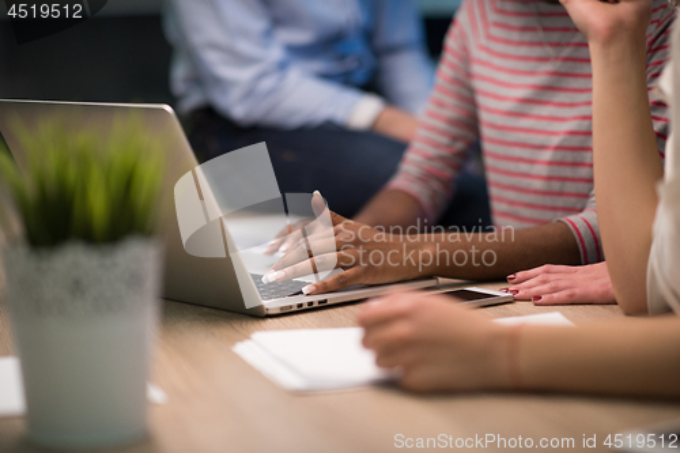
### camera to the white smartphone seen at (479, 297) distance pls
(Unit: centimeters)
Looking through the camera, the white smartphone seen at (479, 297) is about 114.9 centimeters away.

